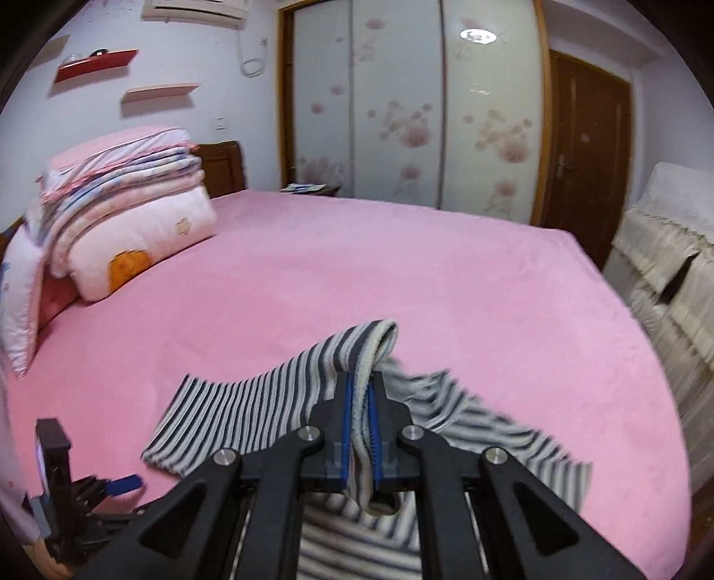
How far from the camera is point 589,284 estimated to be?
61.4 centimetres

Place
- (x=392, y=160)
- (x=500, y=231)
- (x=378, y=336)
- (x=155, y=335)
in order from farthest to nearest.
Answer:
(x=392, y=160), (x=500, y=231), (x=155, y=335), (x=378, y=336)

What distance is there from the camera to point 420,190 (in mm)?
1851

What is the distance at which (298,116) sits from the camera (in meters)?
1.874

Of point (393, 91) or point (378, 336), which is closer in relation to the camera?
point (378, 336)

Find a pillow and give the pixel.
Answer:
[125, 214]

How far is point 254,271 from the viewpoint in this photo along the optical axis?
693 mm

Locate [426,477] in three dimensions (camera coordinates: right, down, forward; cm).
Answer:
(1.7, 4.3, 5.7)

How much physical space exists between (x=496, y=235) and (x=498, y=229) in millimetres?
103

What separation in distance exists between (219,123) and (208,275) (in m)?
1.479

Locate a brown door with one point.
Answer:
(589, 147)

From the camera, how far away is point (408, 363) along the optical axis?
0.409m

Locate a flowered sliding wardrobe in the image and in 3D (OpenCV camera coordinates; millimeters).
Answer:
(402, 111), at (306, -1389, 1563)

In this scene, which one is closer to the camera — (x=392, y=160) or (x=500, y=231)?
(x=500, y=231)

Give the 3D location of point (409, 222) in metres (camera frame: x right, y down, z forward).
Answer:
(0.205, -0.340, 1.055)

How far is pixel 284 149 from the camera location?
80.87 inches

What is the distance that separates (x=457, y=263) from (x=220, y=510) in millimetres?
769

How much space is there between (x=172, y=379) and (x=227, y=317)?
18.6 centimetres

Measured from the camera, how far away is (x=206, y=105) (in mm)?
1216

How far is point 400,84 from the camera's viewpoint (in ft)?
4.733
